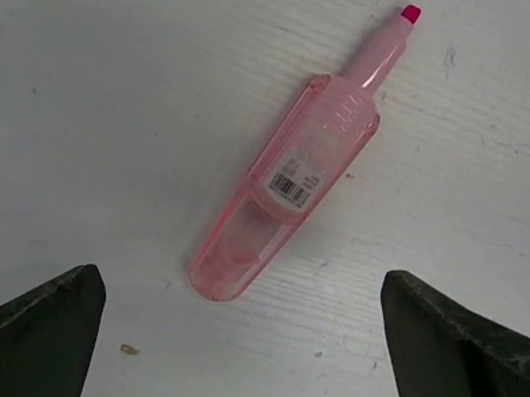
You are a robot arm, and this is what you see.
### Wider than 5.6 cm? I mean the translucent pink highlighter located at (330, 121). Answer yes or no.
no

